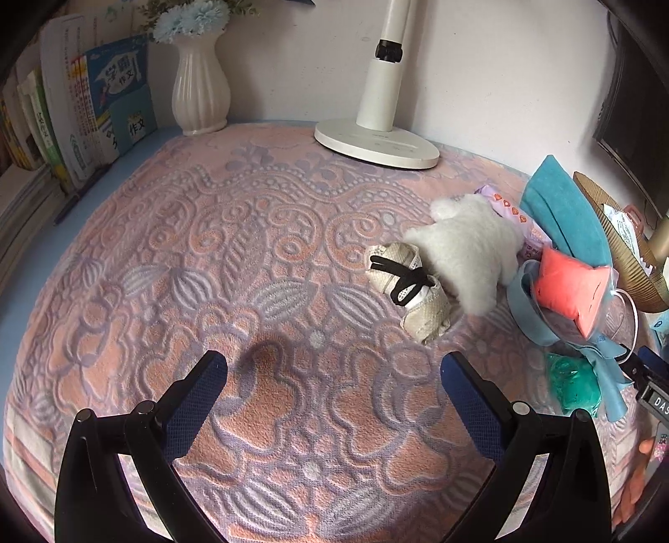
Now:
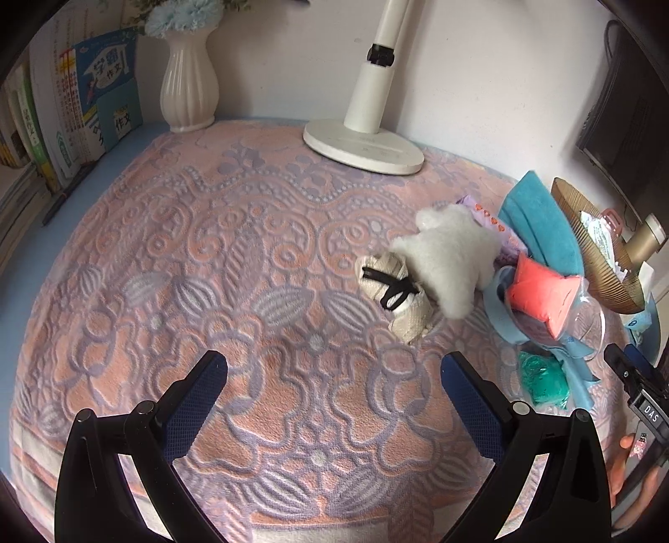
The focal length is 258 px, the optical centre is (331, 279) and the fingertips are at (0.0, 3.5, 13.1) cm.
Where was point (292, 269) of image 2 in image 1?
[296, 262]
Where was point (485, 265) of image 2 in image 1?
[507, 258]
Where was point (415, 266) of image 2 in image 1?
[430, 257]
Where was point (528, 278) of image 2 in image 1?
[554, 271]
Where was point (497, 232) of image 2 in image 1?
[519, 223]
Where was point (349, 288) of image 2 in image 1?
[357, 282]
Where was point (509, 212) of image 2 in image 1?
[530, 202]
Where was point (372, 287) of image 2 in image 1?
[381, 279]
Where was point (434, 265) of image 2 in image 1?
[450, 255]
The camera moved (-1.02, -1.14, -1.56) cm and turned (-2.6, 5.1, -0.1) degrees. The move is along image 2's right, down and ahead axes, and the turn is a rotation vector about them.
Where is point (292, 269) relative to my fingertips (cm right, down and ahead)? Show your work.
In image 1: (296, 262)
Lens distortion: small
With the camera's turn undone = (296, 262) rotated by (2.6, -5.1, 0.1) degrees = (272, 250)
Parallax in x = 272 - 292 = -20 px
Pixels from centre = 272 - 331 = -59 px
Depth = (focal length × move right - pixels from centre × move ahead) / parallax = (258 × (-1.02) - (-59) × (-1.56)) / (-20) = (-263.16 - 92.04) / (-20) = -355.2 / (-20) = 17.8 cm
Right of the camera = (x - centre x) × depth / focal length = (292 - 331) × 17.8 / 258 = -2.7 cm
Down from the camera = (y - centre y) × depth / focal length = (269 - 279) × 17.8 / 258 = -0.7 cm
From the fingertips = (right, down, depth) - fingertips = (-2.7, -0.7, 17.8) - (0.0, 3.5, 13.1) = (-2.7, -4.2, 4.7) cm
Between the fingers? no
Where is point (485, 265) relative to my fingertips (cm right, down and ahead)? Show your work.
In image 1: (507, 258)
Lens distortion: too large to triangulate
Depth ≈ 17.4 cm
Right of the camera ≈ 11.9 cm
Down from the camera ≈ -1.0 cm
From the fingertips = (right, down, depth) - fingertips = (11.9, -1.0, 17.4) - (0.0, 3.5, 13.1) = (11.9, -4.5, 4.3) cm
Between the fingers? no
